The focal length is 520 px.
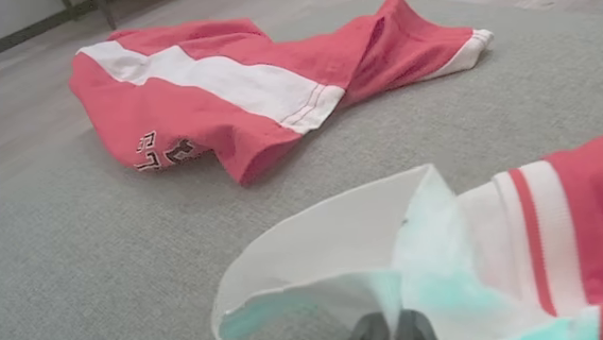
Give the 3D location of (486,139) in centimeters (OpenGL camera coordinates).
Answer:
(9.5, 1.7, -26.8)

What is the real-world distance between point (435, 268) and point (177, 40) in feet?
1.23

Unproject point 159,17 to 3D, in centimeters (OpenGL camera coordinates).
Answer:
(-48.8, 52.1, -210.9)

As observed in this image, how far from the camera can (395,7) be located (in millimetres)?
354

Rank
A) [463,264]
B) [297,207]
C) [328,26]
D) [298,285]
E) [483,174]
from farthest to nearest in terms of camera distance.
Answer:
[328,26] > [297,207] > [483,174] > [298,285] > [463,264]

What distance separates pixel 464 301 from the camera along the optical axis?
111 millimetres

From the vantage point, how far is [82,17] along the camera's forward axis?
242.3 centimetres

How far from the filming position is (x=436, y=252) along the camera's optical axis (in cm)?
12.2

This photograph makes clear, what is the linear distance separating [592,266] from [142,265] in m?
0.22

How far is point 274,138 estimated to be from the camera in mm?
297

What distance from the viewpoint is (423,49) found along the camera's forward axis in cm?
34.0

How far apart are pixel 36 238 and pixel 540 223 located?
0.30 m

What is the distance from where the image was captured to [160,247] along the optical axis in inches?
11.20

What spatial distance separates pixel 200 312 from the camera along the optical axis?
0.777ft

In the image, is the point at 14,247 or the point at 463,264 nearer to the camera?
the point at 463,264

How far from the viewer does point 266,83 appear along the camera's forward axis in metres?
0.34

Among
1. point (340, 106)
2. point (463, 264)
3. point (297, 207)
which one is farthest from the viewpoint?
point (340, 106)

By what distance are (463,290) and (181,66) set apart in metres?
0.32

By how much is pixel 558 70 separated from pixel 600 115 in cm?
6.1

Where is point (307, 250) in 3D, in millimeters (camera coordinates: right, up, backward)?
(2, -23, -153)

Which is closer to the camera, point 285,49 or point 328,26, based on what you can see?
point 285,49

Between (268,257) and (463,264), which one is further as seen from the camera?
(268,257)

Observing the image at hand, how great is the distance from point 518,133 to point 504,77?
69 millimetres
